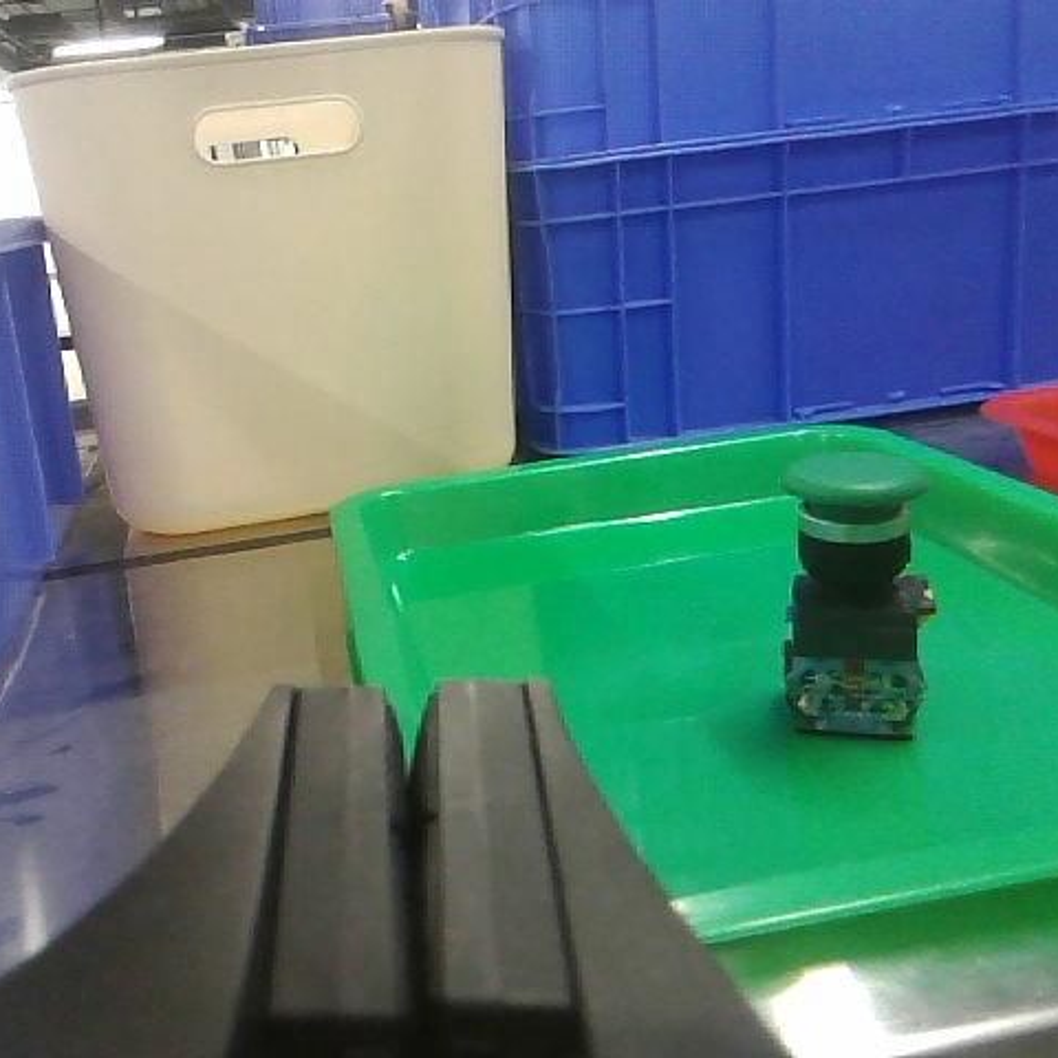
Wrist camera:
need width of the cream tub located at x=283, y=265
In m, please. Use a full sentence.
The physical width of the cream tub located at x=283, y=265 comes out to 0.222m.
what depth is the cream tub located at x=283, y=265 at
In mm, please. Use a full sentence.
The cream tub located at x=283, y=265 lies at roughly 524mm from the camera.
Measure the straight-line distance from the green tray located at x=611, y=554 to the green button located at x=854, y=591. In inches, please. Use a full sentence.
The vector from the green tray located at x=611, y=554 to the green button located at x=854, y=591 has a length of 6.9in.
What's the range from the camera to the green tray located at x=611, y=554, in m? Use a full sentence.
From where the picture was taken, the green tray located at x=611, y=554 is about 0.472m away.
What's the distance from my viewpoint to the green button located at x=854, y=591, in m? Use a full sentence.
In camera coordinates, the green button located at x=854, y=591 has a depth of 0.300m.
